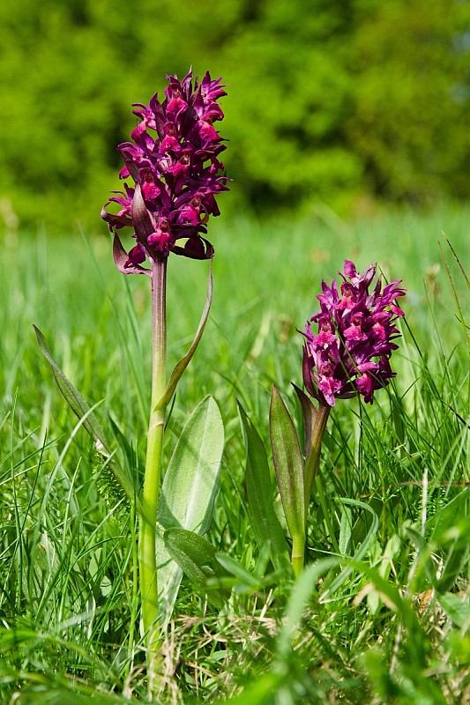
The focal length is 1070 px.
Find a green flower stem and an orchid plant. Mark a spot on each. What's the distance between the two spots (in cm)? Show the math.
Green flower stem: pixel (152, 461), depth ~ 38.4 cm
Orchid plant: pixel (195, 458), depth ~ 40.7 cm
Offset in the image plane ~ 1.4 cm
Depth offset = 40.7 - 38.4 = 2.3 cm
Straight-line distance = sqrt(offset in the image plane**2 + depth offset**2) = sqrt(1.4**2 + 2.3**2) = 2.7 cm
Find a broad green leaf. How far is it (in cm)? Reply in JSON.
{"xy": [190, 490], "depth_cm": 40.9}
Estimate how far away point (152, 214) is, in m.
0.387
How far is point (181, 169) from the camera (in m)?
0.379
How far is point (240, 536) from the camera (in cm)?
43.5
